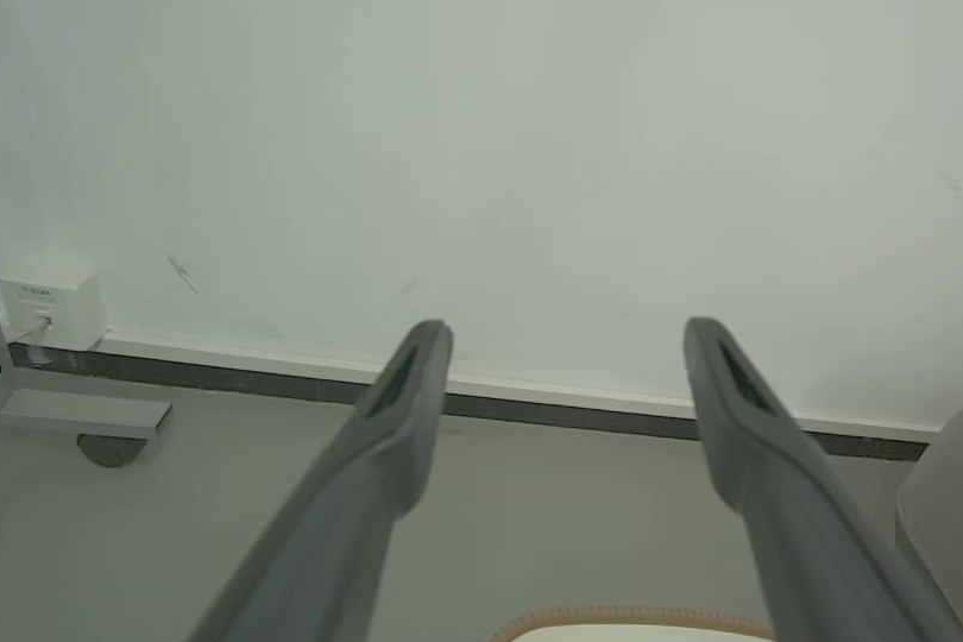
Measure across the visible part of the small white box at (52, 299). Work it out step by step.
Real size ≈ 10.3 cm
Opposite edges: (45, 262), (61, 348)
Size in pixels = sqrt((61 - 45)^2 + (348 - 262)^2) = 87 px
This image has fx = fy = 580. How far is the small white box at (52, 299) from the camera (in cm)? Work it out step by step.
Distance = focal length * real size / size in pixels = 580 * 10.3 / 87 = 68.7 cm
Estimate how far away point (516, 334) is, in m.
0.759
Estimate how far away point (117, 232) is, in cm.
66.2
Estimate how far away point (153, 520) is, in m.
0.603
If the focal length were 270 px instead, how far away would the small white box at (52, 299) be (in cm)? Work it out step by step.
Distance = focal length * real size / size in pixels = 270 * 10.3 / 87 = 32.0 cm
